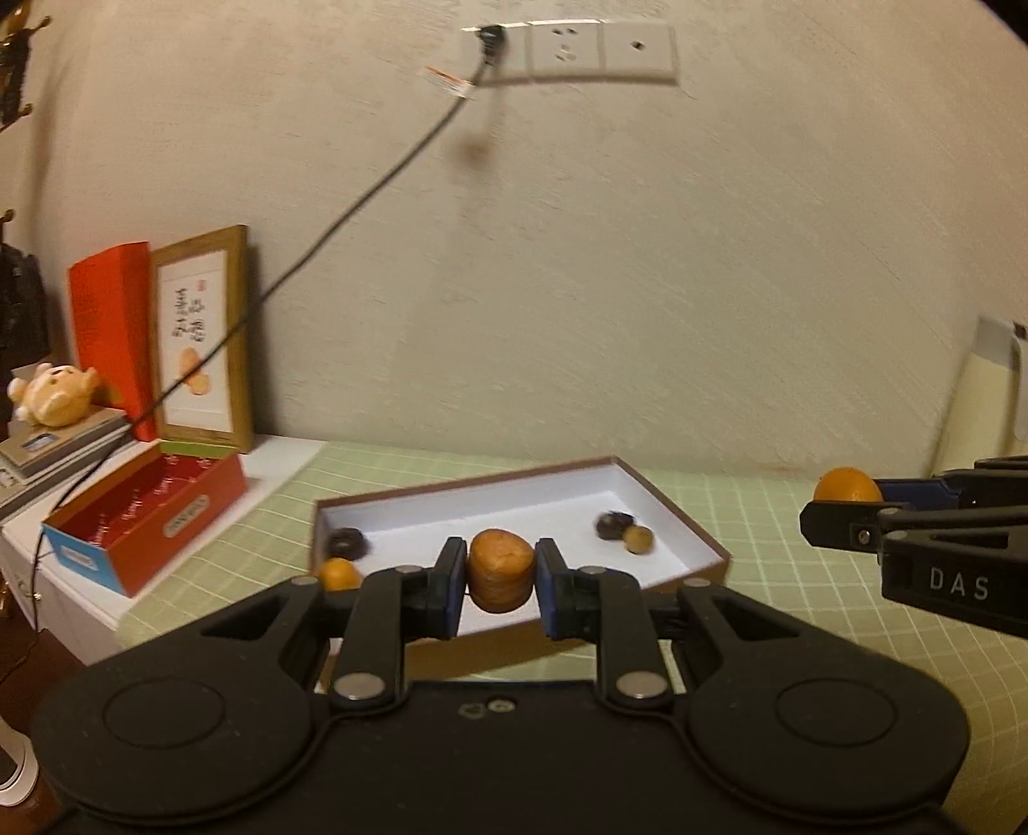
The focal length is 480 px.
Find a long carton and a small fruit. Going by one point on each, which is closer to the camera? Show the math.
Long carton: at (146, 526), depth ≈ 38.0 cm
Small fruit: at (500, 569), depth ≈ 13.4 cm
Comparison: 13.4 < 38.0
Answer: small fruit
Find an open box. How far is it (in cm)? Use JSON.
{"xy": [676, 516], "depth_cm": 43.0}
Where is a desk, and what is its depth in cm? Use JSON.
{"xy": [784, 584], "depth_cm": 37.8}
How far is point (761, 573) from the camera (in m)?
0.395
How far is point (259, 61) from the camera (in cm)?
50.8
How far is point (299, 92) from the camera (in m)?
0.523
